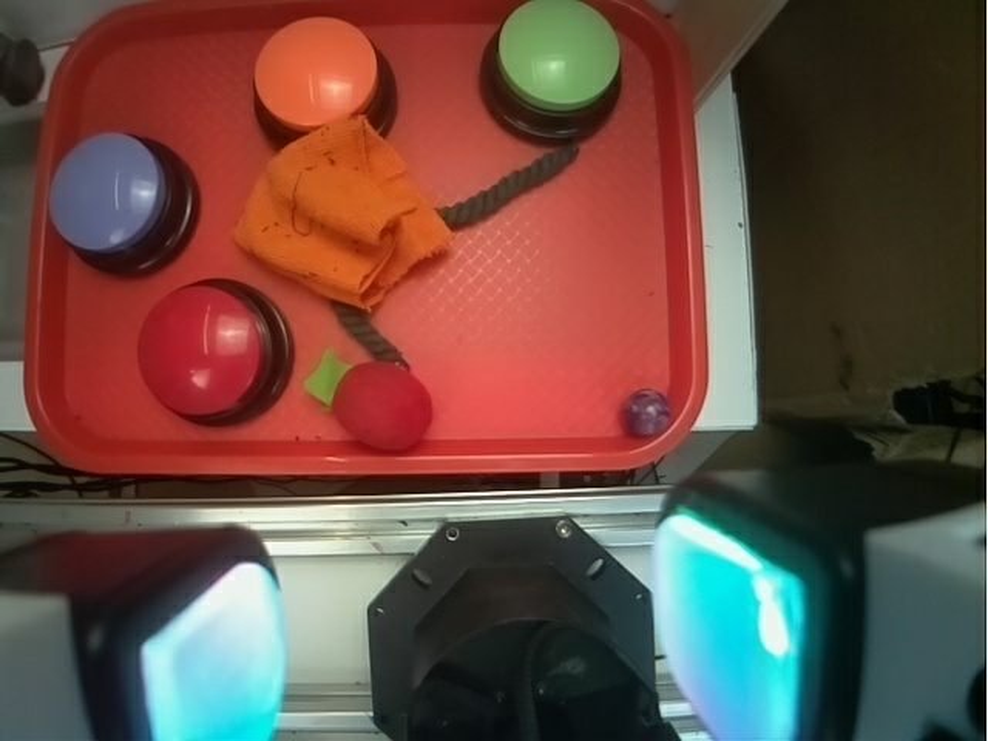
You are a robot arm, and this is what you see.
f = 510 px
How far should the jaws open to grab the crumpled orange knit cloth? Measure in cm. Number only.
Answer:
9.4
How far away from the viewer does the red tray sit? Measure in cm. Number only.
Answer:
30.5
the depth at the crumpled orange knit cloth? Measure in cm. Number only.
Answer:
25.0
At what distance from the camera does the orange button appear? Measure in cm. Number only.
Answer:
28.0
